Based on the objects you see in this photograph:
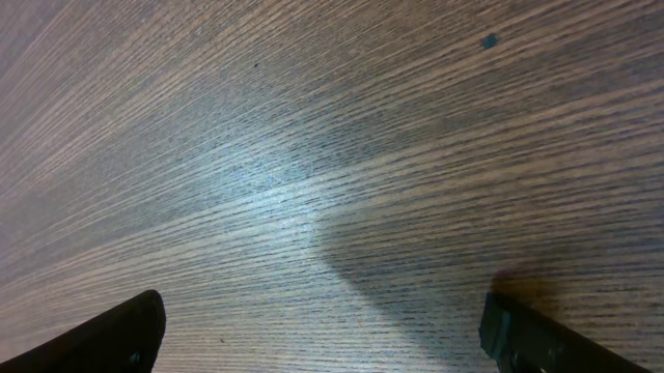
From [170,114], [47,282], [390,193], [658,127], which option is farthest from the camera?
[47,282]

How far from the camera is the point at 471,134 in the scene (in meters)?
0.10

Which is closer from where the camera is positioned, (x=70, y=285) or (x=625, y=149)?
(x=625, y=149)

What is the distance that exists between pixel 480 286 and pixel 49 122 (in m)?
0.26

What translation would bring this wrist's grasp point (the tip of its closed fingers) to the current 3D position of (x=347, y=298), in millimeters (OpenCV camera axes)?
(7, 6, 27)

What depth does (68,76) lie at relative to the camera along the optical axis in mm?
197

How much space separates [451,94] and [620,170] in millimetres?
45

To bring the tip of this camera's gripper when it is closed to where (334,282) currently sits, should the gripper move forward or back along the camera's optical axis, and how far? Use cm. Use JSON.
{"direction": "forward", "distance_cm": 2.9}

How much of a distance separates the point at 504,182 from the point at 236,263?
0.11 metres

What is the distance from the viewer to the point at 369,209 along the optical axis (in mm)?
114

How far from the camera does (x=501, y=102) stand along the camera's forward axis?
0.09 meters

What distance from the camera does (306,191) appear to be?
0.12m

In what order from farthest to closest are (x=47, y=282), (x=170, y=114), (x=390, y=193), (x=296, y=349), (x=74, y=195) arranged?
1. (x=47, y=282)
2. (x=74, y=195)
3. (x=170, y=114)
4. (x=296, y=349)
5. (x=390, y=193)

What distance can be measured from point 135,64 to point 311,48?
4.04 inches

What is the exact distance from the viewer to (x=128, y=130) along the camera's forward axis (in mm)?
174

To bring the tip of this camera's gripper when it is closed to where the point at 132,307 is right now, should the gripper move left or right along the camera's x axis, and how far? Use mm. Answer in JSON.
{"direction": "left", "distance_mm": 47}

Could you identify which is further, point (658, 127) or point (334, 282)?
point (334, 282)

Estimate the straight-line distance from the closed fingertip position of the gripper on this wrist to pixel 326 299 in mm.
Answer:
33

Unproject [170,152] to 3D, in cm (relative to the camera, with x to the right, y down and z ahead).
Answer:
(-7.5, -1.6, 16.0)

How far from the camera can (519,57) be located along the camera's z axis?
0.293 ft

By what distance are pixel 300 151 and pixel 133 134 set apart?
4.05 inches

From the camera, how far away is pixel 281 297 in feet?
0.45

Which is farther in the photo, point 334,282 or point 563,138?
point 334,282

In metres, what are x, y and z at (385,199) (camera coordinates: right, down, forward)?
(0.019, 0.005, 0.111)

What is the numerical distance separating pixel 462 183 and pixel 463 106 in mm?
23

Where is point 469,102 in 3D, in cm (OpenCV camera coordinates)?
(4.0, -2.4, 9.6)

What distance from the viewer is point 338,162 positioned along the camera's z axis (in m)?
0.12
